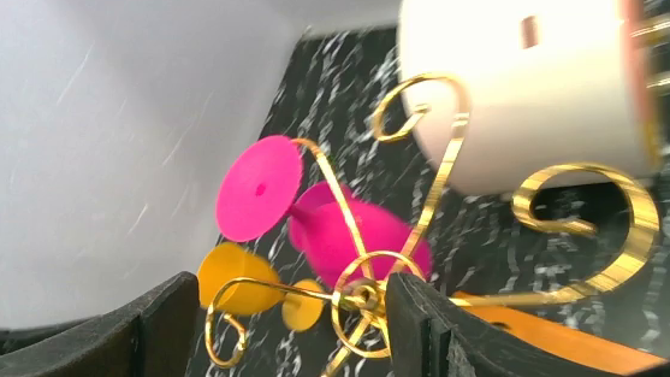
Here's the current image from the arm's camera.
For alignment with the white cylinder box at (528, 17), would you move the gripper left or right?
Right.
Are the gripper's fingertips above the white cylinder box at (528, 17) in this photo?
No.
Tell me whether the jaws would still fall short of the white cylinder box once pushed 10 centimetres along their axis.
Yes.
